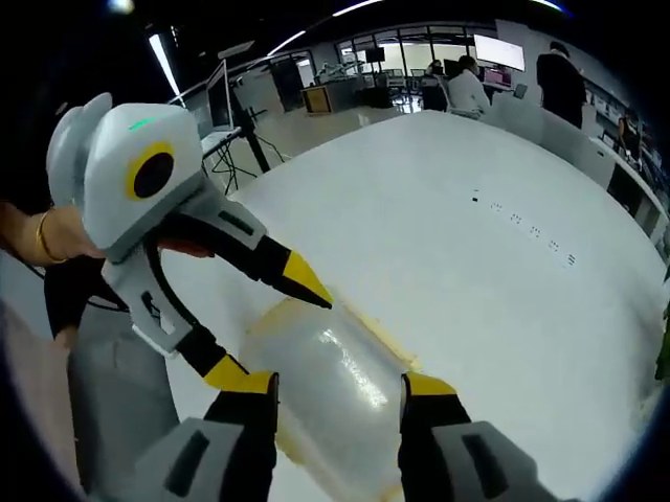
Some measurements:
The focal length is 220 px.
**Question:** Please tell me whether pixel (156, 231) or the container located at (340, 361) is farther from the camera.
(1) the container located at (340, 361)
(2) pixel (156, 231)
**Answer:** 1

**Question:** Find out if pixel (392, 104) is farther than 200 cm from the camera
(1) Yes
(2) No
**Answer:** 1

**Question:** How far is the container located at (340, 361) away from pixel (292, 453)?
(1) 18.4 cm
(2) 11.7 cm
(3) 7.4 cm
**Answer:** 2

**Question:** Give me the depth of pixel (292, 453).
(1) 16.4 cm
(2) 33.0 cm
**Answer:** 1

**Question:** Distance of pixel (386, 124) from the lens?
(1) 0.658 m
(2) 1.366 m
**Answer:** 1

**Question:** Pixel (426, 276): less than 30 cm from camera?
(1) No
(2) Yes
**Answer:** 2

